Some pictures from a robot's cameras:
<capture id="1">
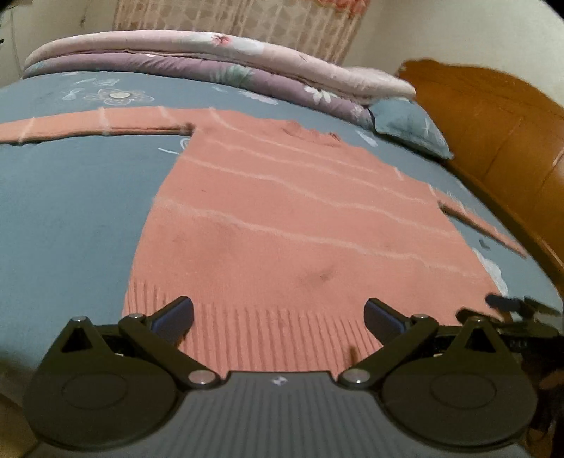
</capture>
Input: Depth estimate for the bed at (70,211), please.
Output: 164 mm
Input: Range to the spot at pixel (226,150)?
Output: 316 mm
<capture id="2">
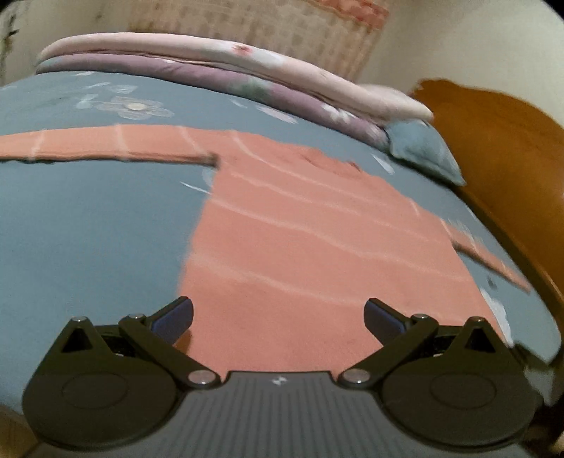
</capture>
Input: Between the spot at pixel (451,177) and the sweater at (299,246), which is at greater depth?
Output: the spot at pixel (451,177)
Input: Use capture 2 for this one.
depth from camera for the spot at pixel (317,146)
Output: 652 mm
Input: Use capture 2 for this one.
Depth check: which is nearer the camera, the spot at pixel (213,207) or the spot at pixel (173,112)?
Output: the spot at pixel (213,207)
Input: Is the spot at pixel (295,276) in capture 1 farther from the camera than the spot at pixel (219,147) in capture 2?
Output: no
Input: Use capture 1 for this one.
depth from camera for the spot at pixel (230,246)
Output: 189 mm
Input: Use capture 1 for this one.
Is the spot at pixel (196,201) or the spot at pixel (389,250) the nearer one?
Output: the spot at pixel (196,201)
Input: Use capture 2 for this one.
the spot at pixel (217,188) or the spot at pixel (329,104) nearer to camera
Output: the spot at pixel (217,188)
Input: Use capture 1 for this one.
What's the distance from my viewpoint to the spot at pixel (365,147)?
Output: 679 mm
